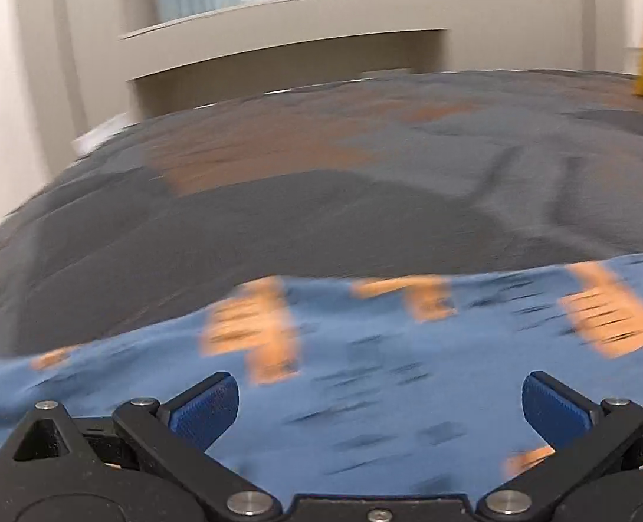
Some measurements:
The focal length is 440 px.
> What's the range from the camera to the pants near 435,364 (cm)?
19.4 centimeters
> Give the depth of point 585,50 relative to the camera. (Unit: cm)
162.2 centimeters
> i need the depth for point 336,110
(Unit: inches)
33.0 inches
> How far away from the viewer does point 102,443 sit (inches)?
3.5 inches
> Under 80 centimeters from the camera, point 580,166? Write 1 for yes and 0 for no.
1
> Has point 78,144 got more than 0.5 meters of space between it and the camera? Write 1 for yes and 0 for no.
1
